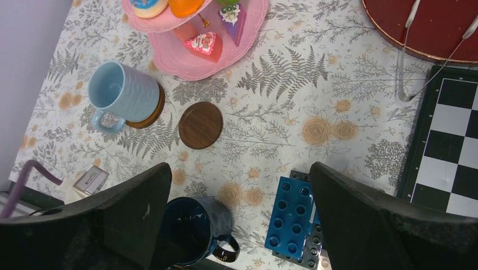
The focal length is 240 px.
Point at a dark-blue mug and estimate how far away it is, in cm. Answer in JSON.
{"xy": [196, 223], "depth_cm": 40.3}
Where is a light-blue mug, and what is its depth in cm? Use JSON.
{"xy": [123, 89], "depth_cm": 40.9}
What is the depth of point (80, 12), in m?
0.670
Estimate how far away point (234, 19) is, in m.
0.430
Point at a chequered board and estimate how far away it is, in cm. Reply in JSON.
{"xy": [438, 187], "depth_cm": 29.1}
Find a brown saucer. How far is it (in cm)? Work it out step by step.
Position in the image: (201, 118)
Endpoints: (190, 147), (211, 104)
Apparent size = sqrt((211 - 190)^2 + (147 - 104)^2) = 48 px
Actual size ≈ 8.9 cm
Distance = focal length * actual size / apparent size = 240 * 8.9 / 48 = 44.5 cm
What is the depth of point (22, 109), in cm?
66.6
